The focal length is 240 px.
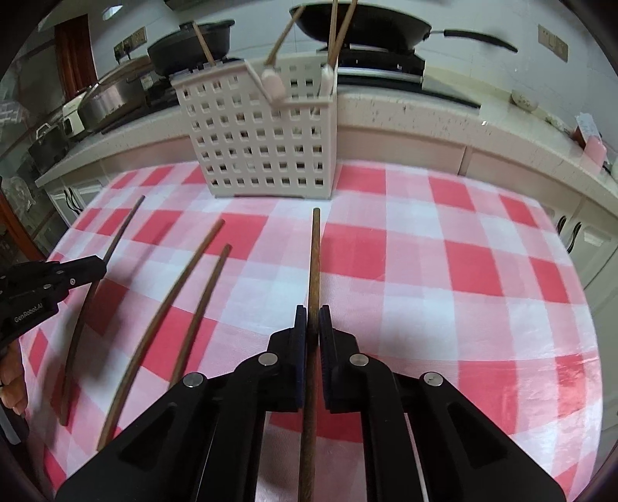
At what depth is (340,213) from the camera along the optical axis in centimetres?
22.9

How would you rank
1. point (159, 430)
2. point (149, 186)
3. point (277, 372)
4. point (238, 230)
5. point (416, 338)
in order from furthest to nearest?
point (149, 186) > point (238, 230) > point (416, 338) > point (277, 372) > point (159, 430)

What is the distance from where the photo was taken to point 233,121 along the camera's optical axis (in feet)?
0.609

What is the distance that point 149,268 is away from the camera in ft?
0.647

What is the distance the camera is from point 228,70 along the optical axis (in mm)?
145

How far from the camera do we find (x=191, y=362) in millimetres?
139

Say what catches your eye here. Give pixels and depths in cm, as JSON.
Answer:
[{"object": "red-and-white checked cloth", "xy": [425, 270], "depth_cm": 17.8}, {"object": "lighter brown wooden chopstick", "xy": [315, 254], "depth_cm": 16.9}, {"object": "beige perforated plastic utensil basket", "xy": [262, 151], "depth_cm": 21.0}]

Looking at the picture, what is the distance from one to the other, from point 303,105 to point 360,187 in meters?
0.119

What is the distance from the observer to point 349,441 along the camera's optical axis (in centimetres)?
10.3

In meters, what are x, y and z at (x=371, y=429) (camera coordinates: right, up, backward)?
(0.016, -0.046, -0.049)

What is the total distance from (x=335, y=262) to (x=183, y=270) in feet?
0.438

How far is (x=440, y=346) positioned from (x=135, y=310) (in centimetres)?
24.5

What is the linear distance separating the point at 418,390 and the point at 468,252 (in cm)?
17.1

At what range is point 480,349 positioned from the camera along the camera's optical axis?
0.128m

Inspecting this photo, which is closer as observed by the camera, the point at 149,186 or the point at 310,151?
the point at 310,151

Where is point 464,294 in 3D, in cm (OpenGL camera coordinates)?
(12.2, -3.1, -15.9)

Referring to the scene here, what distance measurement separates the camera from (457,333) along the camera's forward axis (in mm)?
139

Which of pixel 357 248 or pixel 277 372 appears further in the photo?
pixel 357 248
